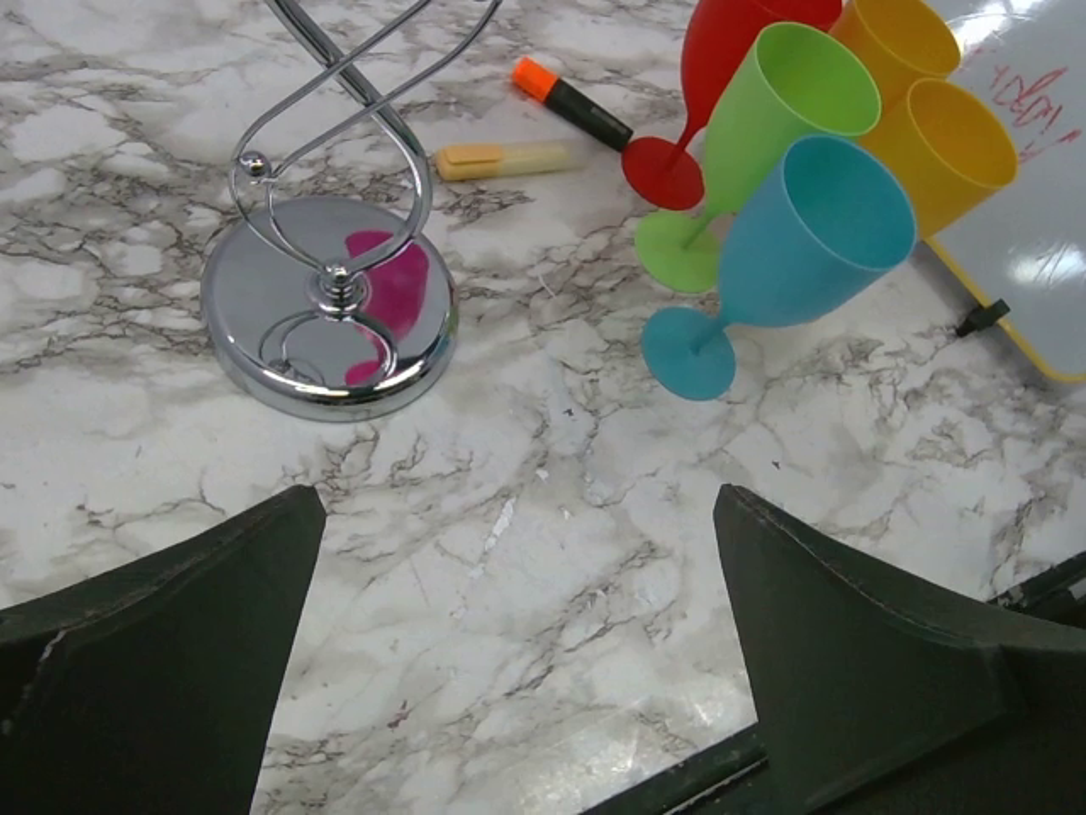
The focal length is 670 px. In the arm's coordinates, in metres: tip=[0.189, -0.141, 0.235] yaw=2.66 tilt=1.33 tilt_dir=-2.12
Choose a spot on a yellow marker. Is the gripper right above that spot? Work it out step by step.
Yellow marker: at (462, 162)
Where the gripper would land: (403, 633)
Error right in the picture: about 0.008 m
Error up in the picture: about 0.312 m
Picture right, in the arm's axes = (cos(yaw), sin(yaw)) = (cos(2.66), sin(2.66)) = (-0.886, 0.463)
Picture up, in the arm's axes = (-sin(yaw), cos(yaw)) = (-0.463, -0.886)
Move = error right * picture right + error up * picture up = 0.008 * (-0.886, 0.463) + 0.312 * (-0.463, -0.886) = (-0.152, -0.273) m
Target = tip + move = (0.189, -0.141) + (-0.152, -0.273) = (0.037, -0.414) m
Length of the move = sqrt((-0.152)^2 + (-0.273)^2) = 0.312 m
Lined up (within 0.02 m)? 0.312 >= 0.02, so no
